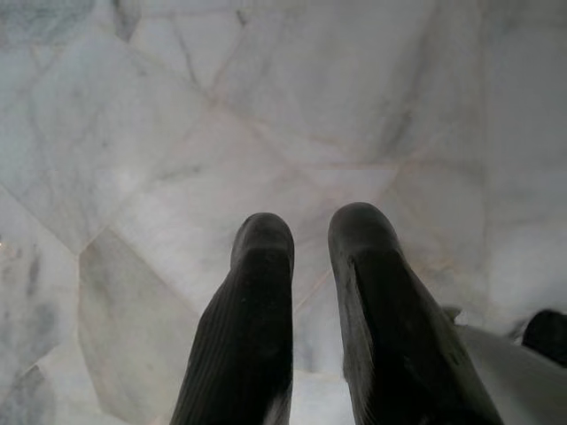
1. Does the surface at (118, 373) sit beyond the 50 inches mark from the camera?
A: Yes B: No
B
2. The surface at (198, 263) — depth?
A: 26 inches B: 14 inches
A
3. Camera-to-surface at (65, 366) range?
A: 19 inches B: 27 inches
B
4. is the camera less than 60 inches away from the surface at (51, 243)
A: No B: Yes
B
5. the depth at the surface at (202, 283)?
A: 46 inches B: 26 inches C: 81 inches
B
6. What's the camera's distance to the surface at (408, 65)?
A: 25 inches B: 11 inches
A
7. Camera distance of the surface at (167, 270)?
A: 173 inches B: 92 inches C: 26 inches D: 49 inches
C
